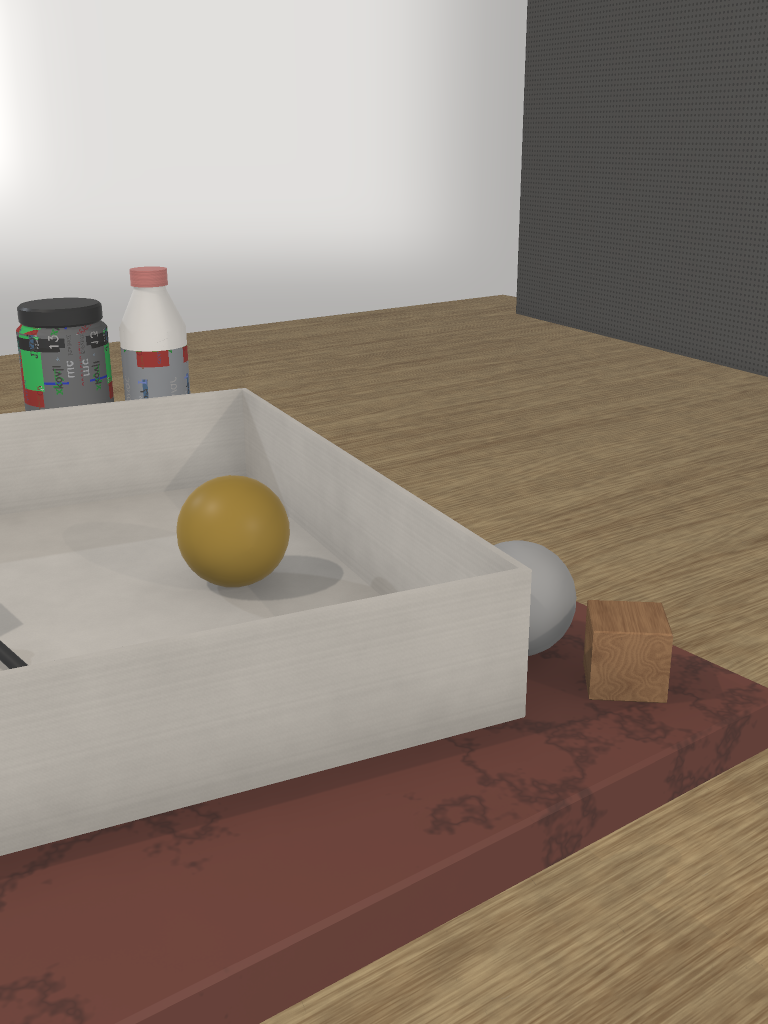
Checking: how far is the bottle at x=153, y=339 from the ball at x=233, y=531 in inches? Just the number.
12.5
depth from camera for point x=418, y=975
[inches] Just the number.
52.7
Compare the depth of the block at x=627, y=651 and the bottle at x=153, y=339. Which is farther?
bottle
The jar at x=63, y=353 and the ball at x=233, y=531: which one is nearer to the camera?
ball
